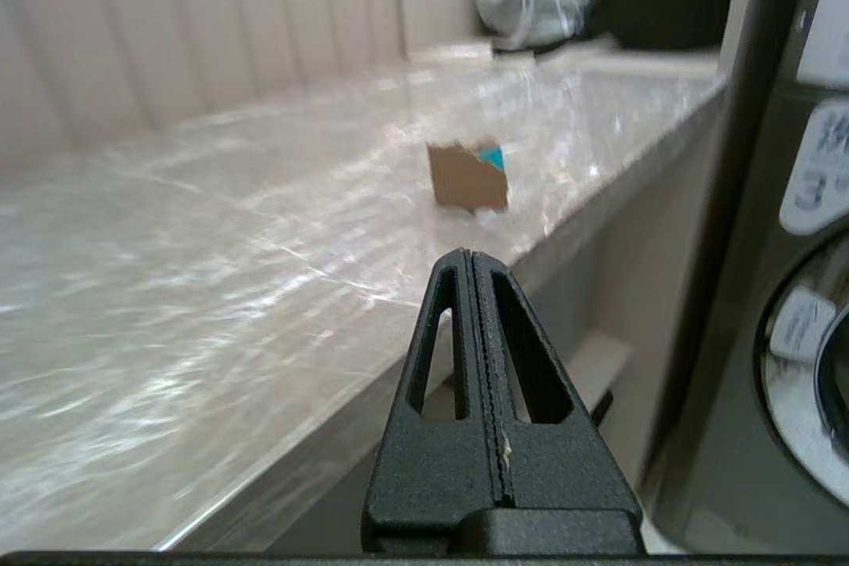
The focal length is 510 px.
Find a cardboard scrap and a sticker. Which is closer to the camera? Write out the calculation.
Cardboard scrap: at (468, 170), depth ≈ 32.6 cm
Sticker: at (807, 311), depth ≈ 63.0 cm
Depths: 32.6 < 63.0
Closer: cardboard scrap
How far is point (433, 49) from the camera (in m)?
0.911
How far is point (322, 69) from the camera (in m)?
0.748
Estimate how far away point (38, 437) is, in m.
0.209
